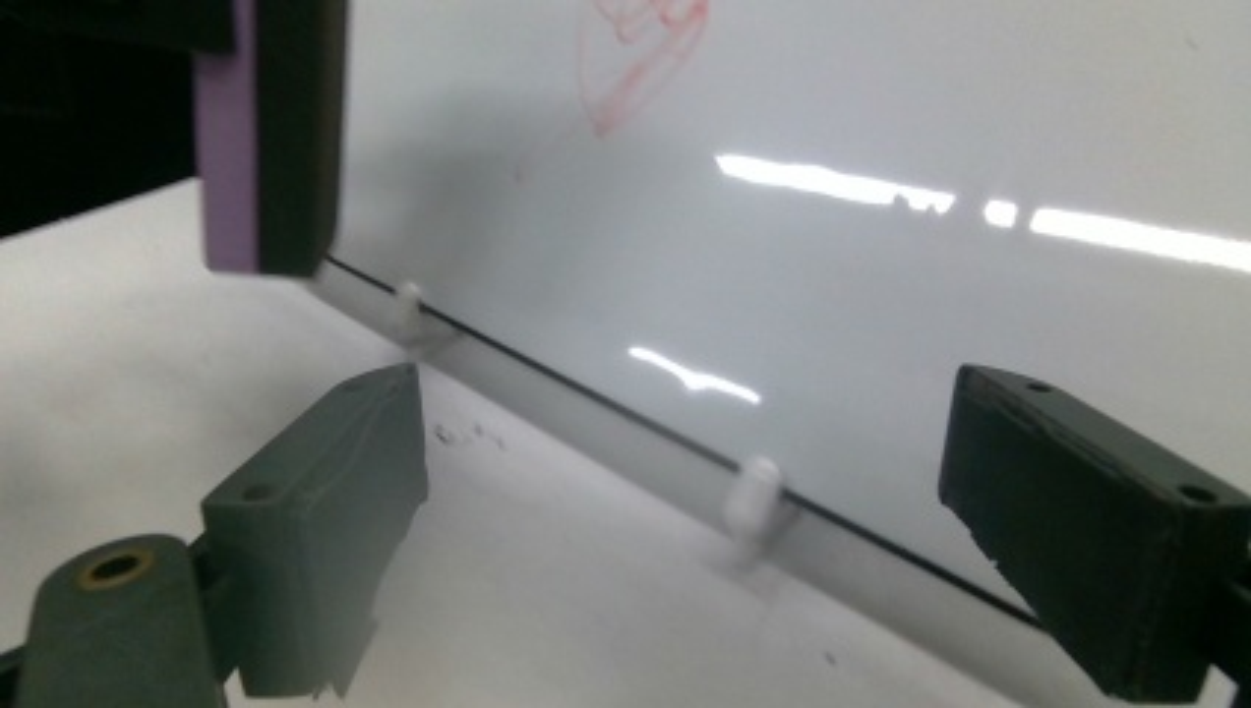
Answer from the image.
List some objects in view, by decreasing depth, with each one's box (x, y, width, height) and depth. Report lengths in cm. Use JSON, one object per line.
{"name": "white plastic clip", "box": [389, 280, 33, 62], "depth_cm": 26.8}
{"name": "whiteboard", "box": [339, 0, 912, 599], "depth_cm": 19.0}
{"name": "white plastic clip", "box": [723, 457, 62, 103], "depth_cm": 18.0}

